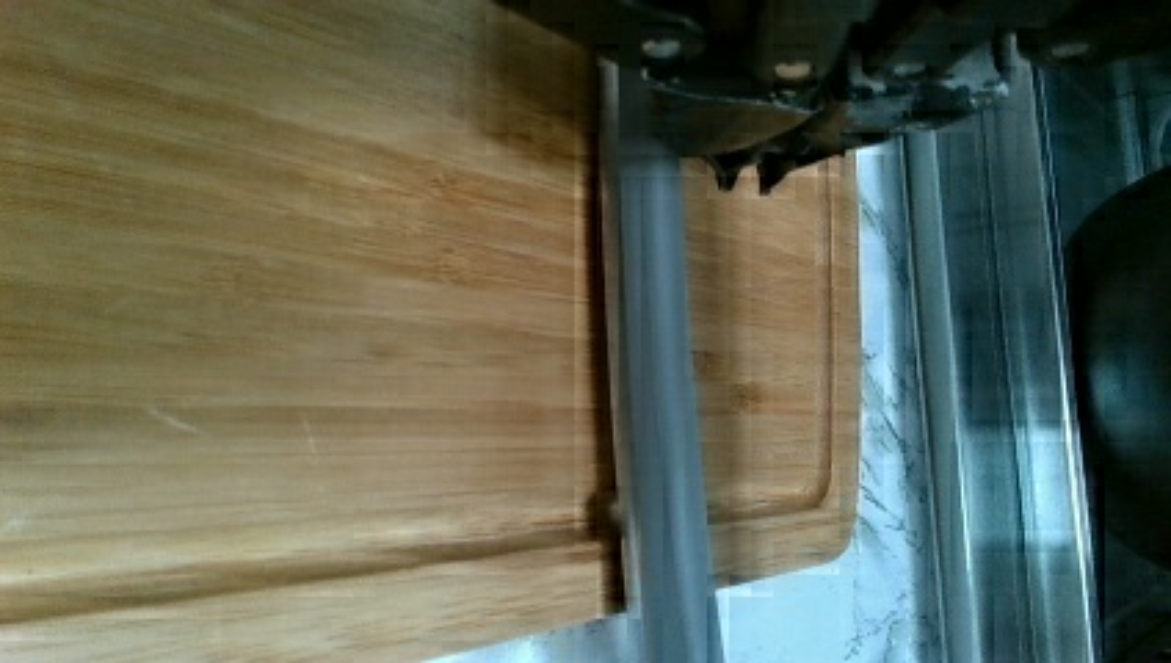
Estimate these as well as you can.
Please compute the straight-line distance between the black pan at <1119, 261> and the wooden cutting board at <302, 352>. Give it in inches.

11.1 in.

